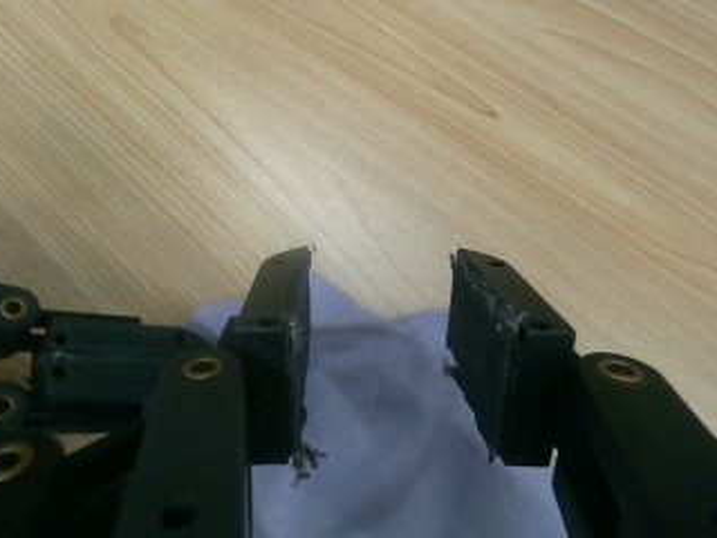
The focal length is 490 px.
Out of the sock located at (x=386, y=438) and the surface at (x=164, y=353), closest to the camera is the surface at (x=164, y=353).
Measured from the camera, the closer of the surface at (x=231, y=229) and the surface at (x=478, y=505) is the surface at (x=478, y=505).
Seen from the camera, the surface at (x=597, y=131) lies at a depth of 17.7 centimetres.
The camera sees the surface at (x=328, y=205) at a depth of 16.1 centimetres.
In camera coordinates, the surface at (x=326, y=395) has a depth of 13.3 centimetres.
